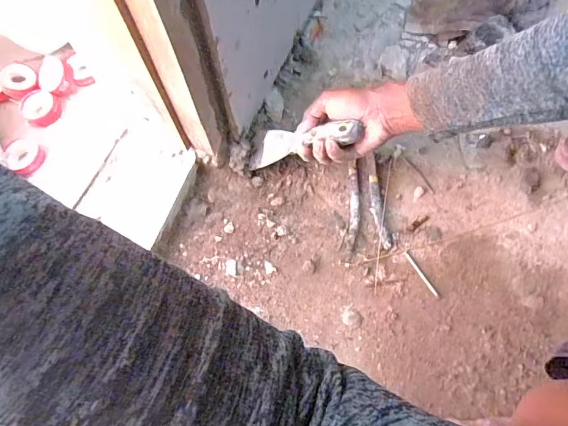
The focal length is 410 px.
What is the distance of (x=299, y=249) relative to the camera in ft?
1.962

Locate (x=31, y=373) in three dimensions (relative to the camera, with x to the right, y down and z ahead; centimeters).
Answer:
(-5.8, 3.7, 9.5)

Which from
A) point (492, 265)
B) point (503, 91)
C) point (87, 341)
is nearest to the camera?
point (87, 341)

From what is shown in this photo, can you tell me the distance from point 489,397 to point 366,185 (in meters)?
0.321

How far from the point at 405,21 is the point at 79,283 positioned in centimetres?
76.9

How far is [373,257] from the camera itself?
23.01 inches

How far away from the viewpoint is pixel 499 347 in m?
0.533

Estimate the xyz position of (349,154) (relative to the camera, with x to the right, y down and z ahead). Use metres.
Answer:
(0.084, -0.074, 0.527)

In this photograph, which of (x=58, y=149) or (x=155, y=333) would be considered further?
(x=58, y=149)

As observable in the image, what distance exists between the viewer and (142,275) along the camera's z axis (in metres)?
0.129

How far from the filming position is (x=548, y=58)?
0.362m

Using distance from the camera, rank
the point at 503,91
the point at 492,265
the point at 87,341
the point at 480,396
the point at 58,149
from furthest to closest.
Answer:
the point at 58,149 > the point at 492,265 > the point at 480,396 > the point at 503,91 > the point at 87,341

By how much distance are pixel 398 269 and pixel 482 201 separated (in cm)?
17.1

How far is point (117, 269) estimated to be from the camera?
123 mm

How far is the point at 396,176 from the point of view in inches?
25.02

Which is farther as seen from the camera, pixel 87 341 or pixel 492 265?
pixel 492 265

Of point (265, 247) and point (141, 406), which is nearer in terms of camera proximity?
point (141, 406)

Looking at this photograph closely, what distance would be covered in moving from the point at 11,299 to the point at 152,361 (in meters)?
0.040

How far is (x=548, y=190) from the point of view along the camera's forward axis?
615 millimetres

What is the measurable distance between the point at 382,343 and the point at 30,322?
50.5cm

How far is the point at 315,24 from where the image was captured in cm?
73.7

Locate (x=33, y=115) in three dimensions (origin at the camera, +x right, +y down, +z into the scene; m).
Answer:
(-0.388, -0.151, 0.643)
